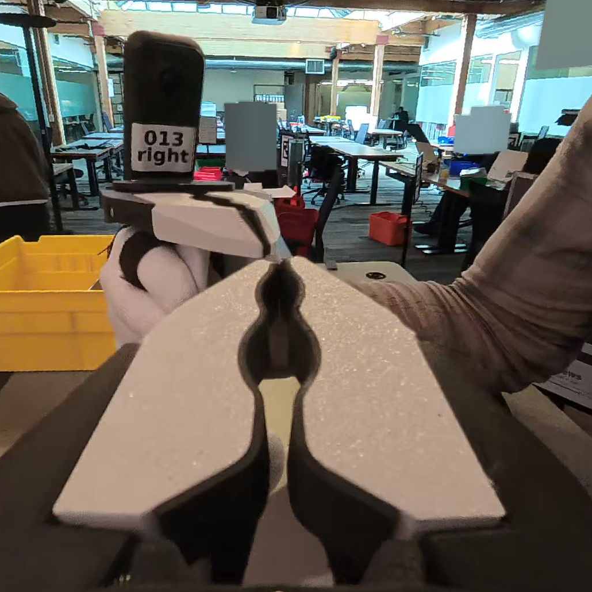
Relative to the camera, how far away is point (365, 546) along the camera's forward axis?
68 millimetres

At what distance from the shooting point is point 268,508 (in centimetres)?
34.5

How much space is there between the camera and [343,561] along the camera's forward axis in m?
0.293

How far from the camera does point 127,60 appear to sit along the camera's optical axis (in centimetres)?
25.6

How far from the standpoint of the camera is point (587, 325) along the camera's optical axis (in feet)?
1.342

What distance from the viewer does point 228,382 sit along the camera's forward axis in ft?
0.275

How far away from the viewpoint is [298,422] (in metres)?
0.076

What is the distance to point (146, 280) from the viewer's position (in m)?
0.230

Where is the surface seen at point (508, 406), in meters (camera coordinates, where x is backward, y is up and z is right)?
(-0.476, -0.114, 0.213)

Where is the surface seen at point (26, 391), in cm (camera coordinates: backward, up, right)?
(-47.3, -10.2, -28.6)

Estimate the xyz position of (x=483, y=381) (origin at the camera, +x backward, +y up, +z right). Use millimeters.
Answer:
(-428, -80, 169)

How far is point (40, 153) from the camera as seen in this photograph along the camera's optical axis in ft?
9.138
